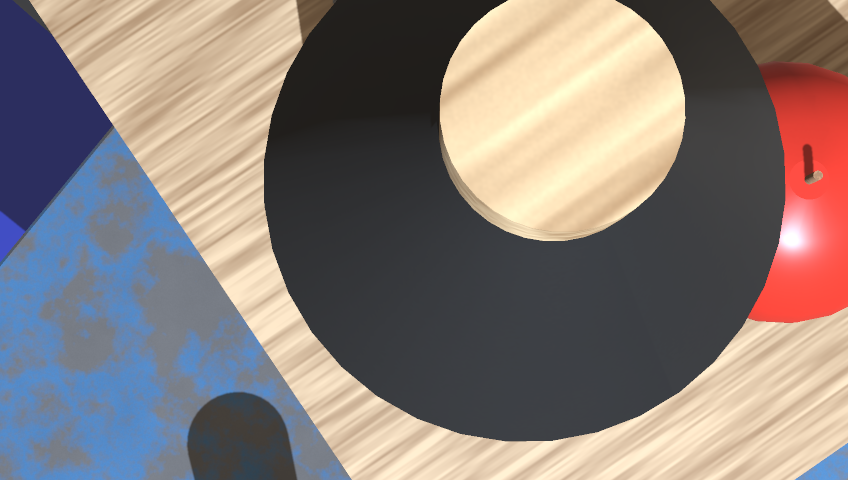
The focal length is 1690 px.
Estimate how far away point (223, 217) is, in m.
0.517
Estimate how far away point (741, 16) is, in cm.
52.2
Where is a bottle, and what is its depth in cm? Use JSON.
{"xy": [522, 204], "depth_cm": 20.5}
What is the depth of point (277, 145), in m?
0.280
